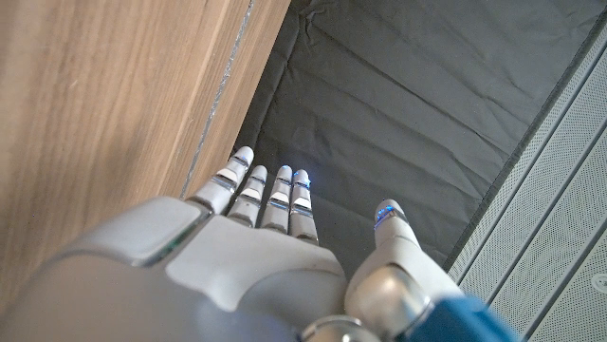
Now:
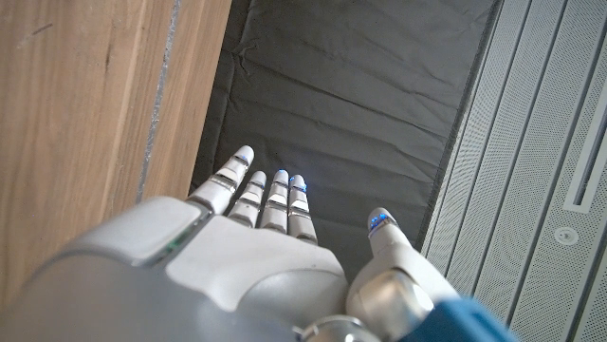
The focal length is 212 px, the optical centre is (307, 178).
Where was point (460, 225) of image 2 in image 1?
[481, 245]
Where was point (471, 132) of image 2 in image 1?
hidden
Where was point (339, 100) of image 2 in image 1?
[403, 90]
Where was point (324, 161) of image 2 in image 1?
[373, 153]
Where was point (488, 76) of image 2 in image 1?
hidden
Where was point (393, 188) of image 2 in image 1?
[438, 197]
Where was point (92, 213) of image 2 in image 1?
[159, 168]
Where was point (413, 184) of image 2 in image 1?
[460, 197]
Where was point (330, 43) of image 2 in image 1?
[407, 23]
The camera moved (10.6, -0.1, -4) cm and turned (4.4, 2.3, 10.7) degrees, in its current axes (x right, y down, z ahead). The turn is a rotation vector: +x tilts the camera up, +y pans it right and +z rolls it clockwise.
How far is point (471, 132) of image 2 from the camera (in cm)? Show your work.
Same point in image 1: hidden, so can't triangulate
Estimated depth ≈ 151.8 cm
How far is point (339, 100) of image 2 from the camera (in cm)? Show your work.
Same point in image 1: (403, 90)
Lens distortion: small, but non-square pixels can throw off triangulation
Estimated depth ≈ 68.3 cm
